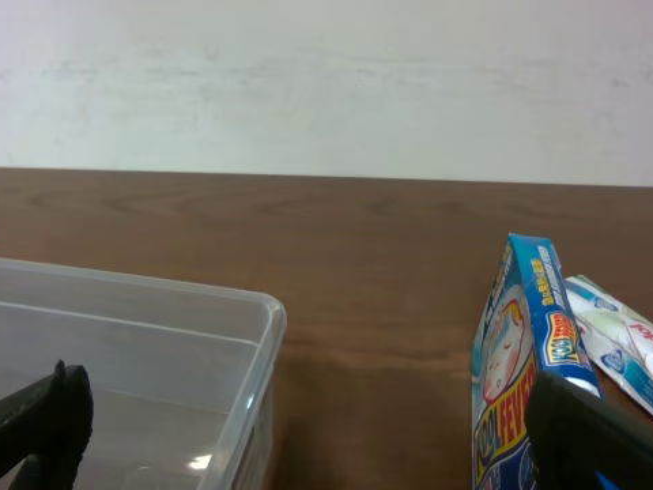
How much do the fingers need to go left or right to get in line with the container at 173,342?
=> Left by 8.1 cm.
Along the approach direction, how far must the gripper still advance to reach the container at 173,342?
=> 14.3 cm.
